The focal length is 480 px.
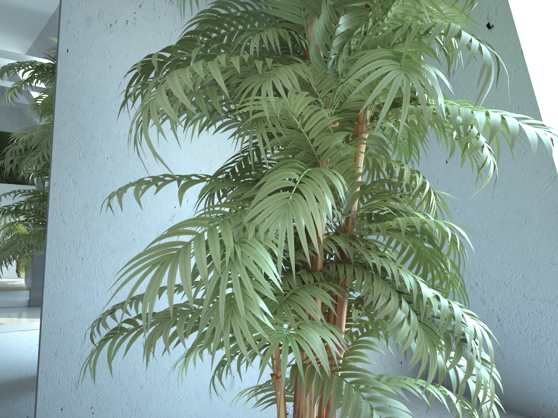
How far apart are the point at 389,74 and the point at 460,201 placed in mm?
1454

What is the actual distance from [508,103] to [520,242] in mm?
601

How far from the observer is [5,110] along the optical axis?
1.66m

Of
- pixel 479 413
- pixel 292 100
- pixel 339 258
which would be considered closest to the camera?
pixel 292 100

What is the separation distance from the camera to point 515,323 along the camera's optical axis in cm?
219

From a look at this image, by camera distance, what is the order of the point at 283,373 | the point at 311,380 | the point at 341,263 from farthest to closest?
the point at 341,263 → the point at 311,380 → the point at 283,373

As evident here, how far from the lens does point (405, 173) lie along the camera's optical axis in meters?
1.13

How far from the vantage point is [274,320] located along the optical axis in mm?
832

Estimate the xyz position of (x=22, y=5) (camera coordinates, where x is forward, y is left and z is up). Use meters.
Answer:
(1.69, 0.90, 0.71)

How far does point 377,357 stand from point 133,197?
5.51ft

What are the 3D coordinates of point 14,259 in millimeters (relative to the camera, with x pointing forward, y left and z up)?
(1688, 922, -176)

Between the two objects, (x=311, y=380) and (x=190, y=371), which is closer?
(x=311, y=380)

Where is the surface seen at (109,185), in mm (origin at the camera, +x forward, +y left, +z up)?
(1861, 652, 91)

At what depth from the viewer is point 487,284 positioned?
218 cm

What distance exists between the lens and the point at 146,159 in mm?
1946

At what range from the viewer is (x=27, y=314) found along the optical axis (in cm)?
171

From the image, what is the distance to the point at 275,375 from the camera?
3.55ft

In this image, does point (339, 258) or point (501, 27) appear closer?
point (339, 258)

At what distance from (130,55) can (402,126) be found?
150cm

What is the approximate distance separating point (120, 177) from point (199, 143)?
37 centimetres

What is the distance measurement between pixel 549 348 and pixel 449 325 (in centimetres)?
151

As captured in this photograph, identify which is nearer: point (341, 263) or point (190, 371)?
point (341, 263)

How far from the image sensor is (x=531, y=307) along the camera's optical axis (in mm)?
2072
